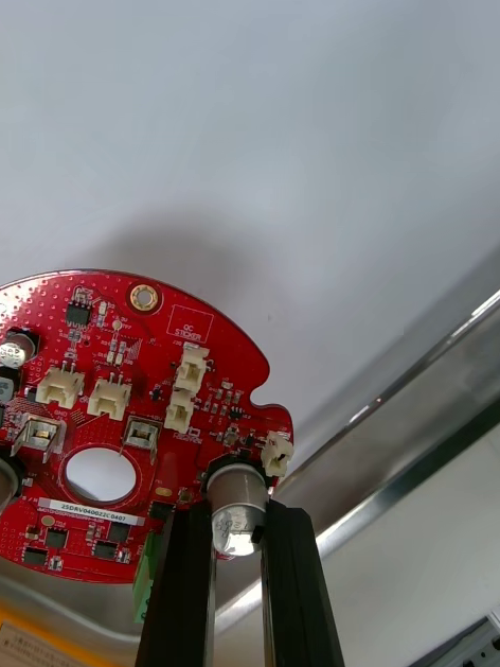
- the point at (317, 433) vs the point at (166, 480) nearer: point at (166, 480)
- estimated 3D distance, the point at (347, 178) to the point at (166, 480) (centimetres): 10.5
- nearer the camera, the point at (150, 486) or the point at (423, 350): point at (150, 486)
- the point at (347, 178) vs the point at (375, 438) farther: point at (375, 438)
